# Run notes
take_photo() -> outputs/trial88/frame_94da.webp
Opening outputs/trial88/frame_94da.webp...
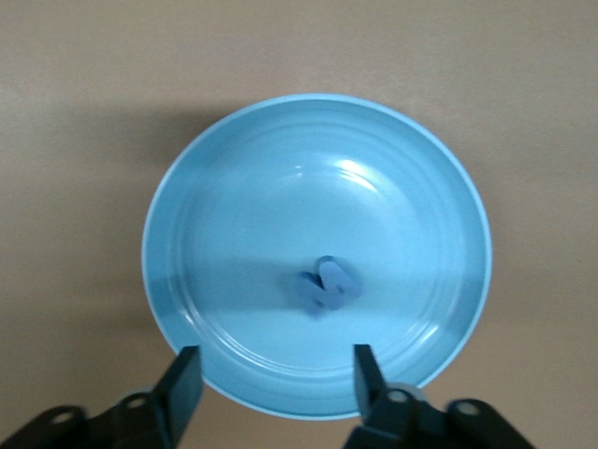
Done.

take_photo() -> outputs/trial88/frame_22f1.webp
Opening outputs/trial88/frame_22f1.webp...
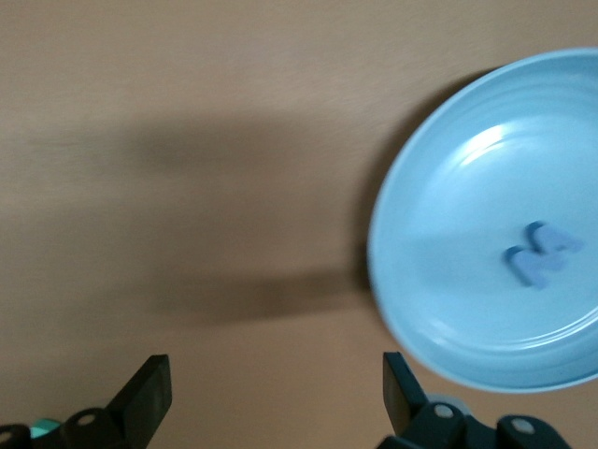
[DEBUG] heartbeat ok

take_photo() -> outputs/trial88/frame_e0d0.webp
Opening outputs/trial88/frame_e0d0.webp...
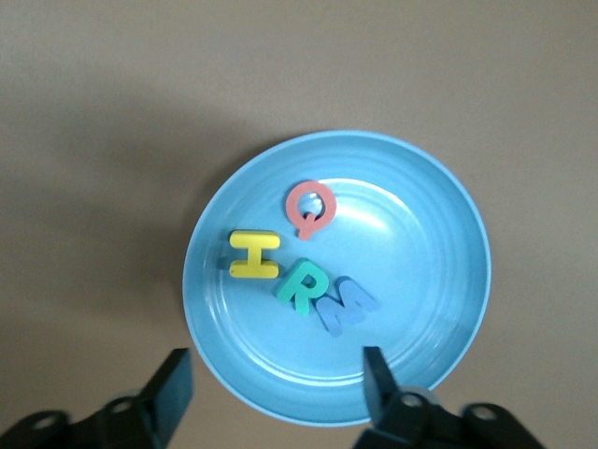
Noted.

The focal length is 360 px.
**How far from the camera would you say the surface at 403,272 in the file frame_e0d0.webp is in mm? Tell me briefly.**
250 mm, roughly.

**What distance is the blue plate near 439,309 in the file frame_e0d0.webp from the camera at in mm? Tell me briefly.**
The camera is 251 mm from the blue plate near 439,309 in the file frame_e0d0.webp.

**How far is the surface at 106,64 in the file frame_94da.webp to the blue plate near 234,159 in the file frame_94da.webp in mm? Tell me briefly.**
About 89 mm, straight-line.

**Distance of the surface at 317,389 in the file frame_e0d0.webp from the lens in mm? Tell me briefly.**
It's roughly 252 mm from the lens.

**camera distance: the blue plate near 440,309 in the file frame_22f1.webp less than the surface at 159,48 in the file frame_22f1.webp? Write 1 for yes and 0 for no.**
0

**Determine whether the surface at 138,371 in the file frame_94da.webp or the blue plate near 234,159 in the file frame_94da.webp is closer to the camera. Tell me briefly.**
The closer one is the blue plate near 234,159 in the file frame_94da.webp.

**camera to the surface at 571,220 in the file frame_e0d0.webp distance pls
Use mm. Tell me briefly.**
Estimated at 261 mm.

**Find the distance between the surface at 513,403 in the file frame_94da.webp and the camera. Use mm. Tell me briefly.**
Roughly 250 mm from the viewpoint.

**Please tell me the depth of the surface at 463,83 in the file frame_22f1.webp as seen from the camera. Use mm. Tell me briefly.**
Approximately 198 mm.

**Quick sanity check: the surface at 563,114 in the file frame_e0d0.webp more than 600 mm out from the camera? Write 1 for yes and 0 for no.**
0

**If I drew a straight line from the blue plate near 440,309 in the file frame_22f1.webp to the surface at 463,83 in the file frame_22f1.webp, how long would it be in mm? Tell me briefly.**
About 134 mm apart.

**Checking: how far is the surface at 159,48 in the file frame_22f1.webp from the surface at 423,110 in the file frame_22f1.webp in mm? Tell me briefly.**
My estimate is 148 mm.

